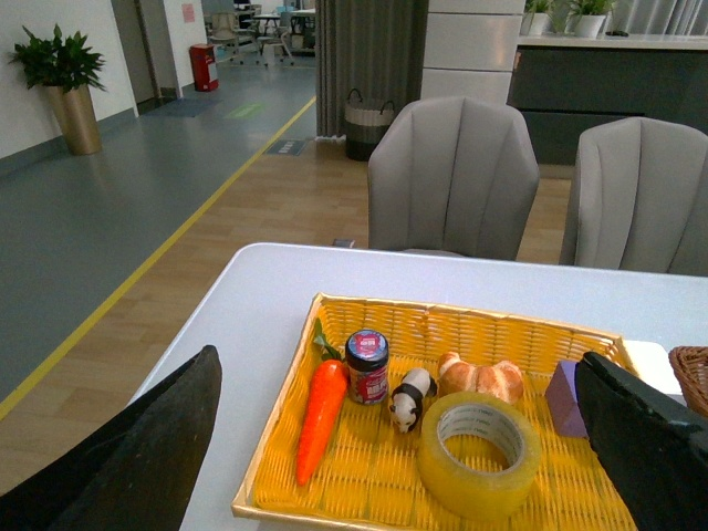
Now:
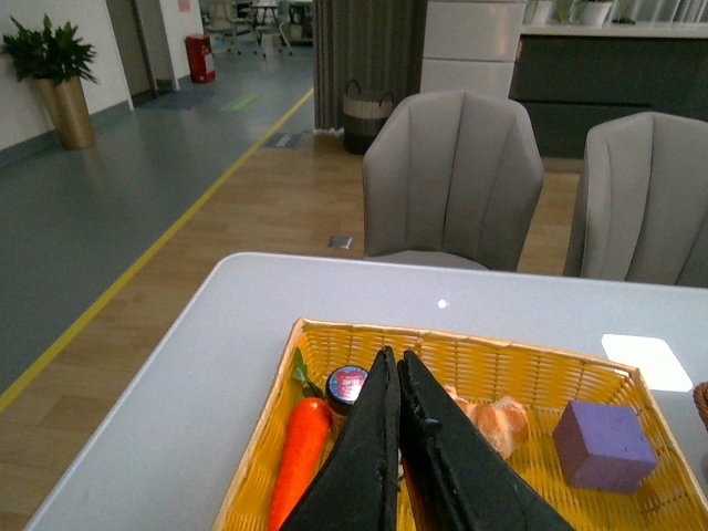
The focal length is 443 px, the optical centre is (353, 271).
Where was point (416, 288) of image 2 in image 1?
[421, 274]
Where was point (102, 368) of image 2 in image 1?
[113, 363]
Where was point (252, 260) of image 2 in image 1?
[268, 250]
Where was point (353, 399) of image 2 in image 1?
[370, 357]
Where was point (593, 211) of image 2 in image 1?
[585, 208]
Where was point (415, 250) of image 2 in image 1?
[417, 246]
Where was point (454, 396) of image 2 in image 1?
[457, 360]
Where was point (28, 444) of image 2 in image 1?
[43, 433]
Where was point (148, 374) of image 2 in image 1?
[179, 346]
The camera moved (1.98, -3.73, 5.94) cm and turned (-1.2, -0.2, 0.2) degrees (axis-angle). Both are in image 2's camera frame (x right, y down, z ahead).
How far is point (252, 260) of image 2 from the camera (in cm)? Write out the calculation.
Match in image 1: (268, 250)
Lens distortion: small
Without the rotation = (268, 250) rotated by (1.2, 0.2, -0.2) degrees = (269, 241)
Parallax in y = 241 - 260 = -19 px
Pixels from centre = 241 - 271 = -30 px
Depth = (focal length * move down - pixels from centre * move ahead) / parallax = (443 * (-3.73) - (-30) * 5.94) / (-19) = (-1652.39 - (-178.2)) / (-19) = -1474.19 / (-19) = 77.6 cm
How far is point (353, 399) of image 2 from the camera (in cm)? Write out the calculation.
Match in image 1: (370, 357)
Lens distortion: small
Without the rotation = (370, 357) rotated by (1.2, 0.2, -0.2) degrees = (372, 347)
Parallax in y = 347 - 399 = -52 px
Pixels from centre = 347 - 271 = 76 px
Depth = (focal length * move down - pixels from centre * move ahead) / parallax = (443 * (-3.73) - 76 * 5.94) / (-52) = (-1652.39 - 451.44) / (-52) = -2103.83 / (-52) = 40.5 cm
